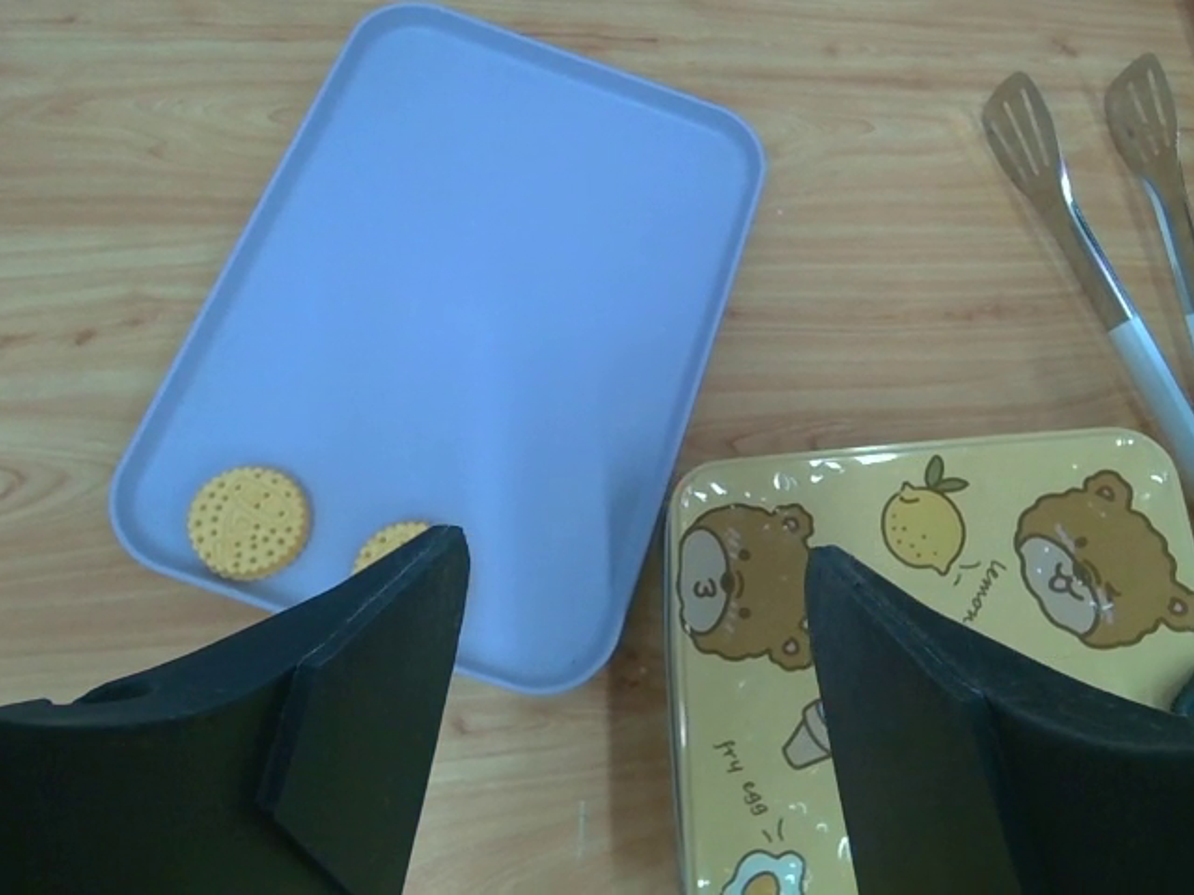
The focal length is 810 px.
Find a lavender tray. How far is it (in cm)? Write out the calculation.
Pixel: (485, 280)
Edges: (226, 263), (685, 424)
Apparent size = √((685 − 226)² + (424 − 263)²) = 486 px
True size ≈ 22.3 cm
Depth = focal length × true size / apparent size = 810 × 22.3 / 486 = 37.2 cm
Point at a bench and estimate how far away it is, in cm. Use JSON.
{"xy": [2, 224], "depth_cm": 36.6}
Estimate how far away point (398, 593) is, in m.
0.11
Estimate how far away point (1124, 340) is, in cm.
41.0
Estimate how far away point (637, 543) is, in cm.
35.8
